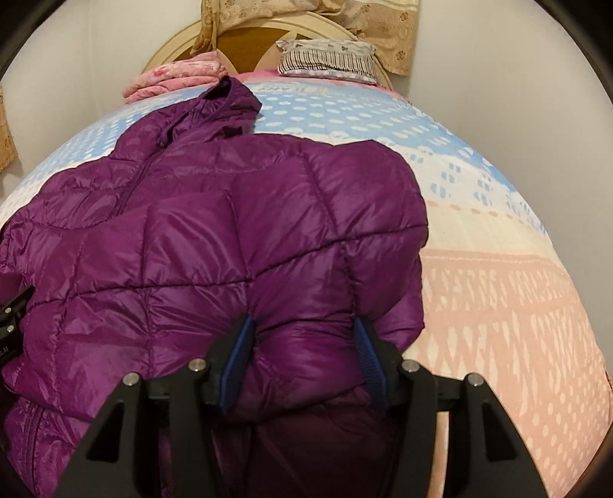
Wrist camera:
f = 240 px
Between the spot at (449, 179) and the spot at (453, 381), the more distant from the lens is the spot at (449, 179).
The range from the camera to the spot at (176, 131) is 0.27 m.
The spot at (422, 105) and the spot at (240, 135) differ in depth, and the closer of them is the spot at (240, 135).
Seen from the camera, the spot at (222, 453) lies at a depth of 0.07 m.
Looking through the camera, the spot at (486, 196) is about 0.24 m away.
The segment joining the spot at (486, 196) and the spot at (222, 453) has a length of 0.38 m.
